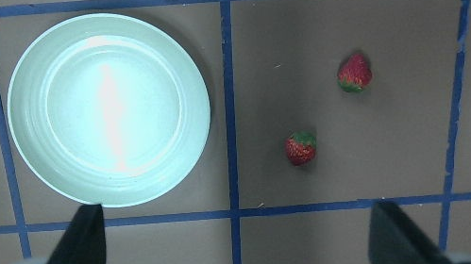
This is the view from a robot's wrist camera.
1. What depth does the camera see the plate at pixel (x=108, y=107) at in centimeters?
45.0 cm
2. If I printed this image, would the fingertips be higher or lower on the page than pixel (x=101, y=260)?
higher
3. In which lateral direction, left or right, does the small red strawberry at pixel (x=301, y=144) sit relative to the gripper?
right
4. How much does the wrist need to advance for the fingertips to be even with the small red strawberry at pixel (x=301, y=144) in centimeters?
28.4 cm
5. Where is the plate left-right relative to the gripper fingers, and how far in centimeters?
left 11.7 cm
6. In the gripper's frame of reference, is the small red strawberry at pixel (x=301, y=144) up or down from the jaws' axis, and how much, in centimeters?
down 6.0 cm
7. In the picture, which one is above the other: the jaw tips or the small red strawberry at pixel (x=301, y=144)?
the small red strawberry at pixel (x=301, y=144)
